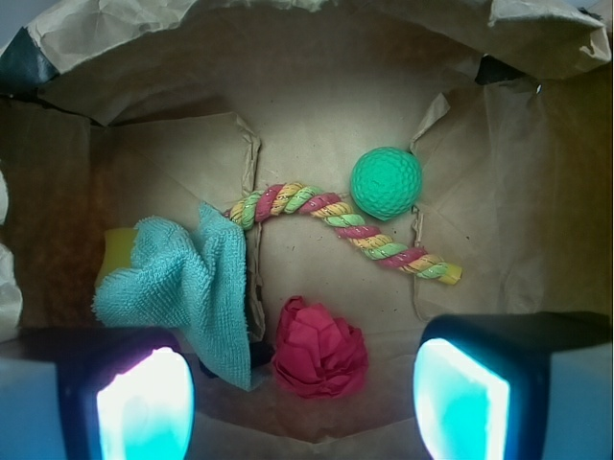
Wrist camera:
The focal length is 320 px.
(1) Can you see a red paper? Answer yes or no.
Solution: Yes.
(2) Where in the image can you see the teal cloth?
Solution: (187, 282)
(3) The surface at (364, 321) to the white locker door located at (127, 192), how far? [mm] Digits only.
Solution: Not in this picture.
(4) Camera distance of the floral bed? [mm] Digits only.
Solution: Not in this picture.
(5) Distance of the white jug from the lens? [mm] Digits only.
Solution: Not found.
